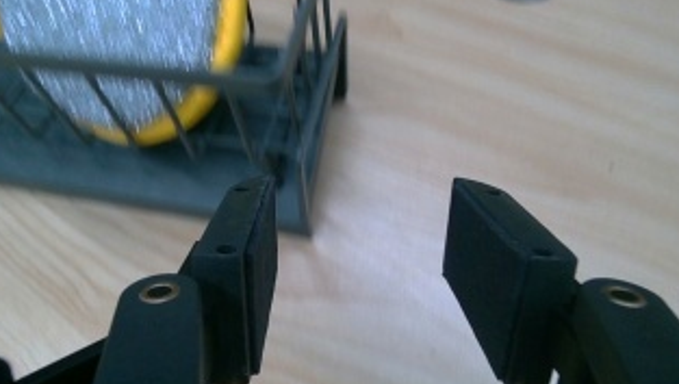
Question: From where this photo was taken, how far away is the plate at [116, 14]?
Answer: 7.1 inches.

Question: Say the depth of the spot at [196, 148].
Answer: 9.2 inches or so.

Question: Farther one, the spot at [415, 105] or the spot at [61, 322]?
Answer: The spot at [415, 105] is further.

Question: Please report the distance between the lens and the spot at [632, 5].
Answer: Its depth is about 12.0 inches.

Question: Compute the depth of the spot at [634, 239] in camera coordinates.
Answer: The depth is 8.6 inches.

